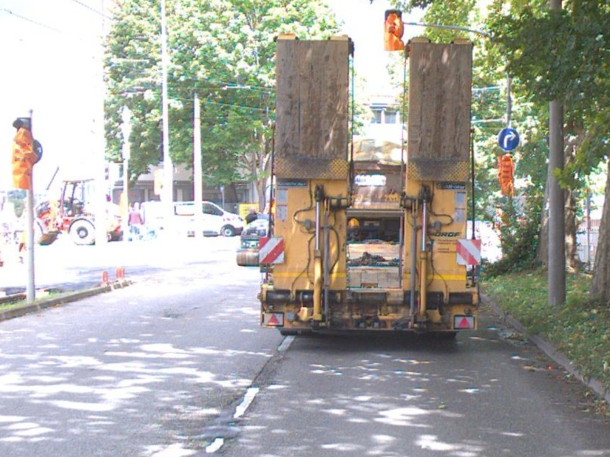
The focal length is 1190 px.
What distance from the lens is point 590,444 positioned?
8.22 metres

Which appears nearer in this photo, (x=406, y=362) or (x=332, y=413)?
(x=332, y=413)

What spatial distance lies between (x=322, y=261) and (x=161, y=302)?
8.86 metres

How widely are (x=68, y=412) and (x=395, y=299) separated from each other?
16.6 ft

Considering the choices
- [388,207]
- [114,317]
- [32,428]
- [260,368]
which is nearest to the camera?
[32,428]

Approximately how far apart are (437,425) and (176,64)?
172 ft

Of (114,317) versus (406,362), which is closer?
(406,362)

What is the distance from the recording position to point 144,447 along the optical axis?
8.09m

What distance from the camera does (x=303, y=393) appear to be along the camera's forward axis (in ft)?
35.1

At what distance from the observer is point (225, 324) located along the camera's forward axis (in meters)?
17.4

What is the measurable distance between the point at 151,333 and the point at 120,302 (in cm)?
570

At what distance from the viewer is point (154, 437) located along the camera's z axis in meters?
8.44

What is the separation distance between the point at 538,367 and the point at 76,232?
38.6 m

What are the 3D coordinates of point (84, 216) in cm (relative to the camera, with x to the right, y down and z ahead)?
(-889, -45, 4929)

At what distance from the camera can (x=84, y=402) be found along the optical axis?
396 inches

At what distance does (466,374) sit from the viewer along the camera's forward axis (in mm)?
11961

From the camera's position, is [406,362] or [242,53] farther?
[242,53]

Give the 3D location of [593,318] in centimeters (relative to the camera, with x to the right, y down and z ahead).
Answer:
(367, 110, 1499)

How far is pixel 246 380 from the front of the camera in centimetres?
1138

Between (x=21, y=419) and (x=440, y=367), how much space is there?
501cm

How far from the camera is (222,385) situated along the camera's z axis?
36.2ft

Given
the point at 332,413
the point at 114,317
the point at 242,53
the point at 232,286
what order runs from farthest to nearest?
the point at 242,53 > the point at 232,286 > the point at 114,317 > the point at 332,413

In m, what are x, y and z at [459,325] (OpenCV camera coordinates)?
(1.77, 1.05, 13.54)
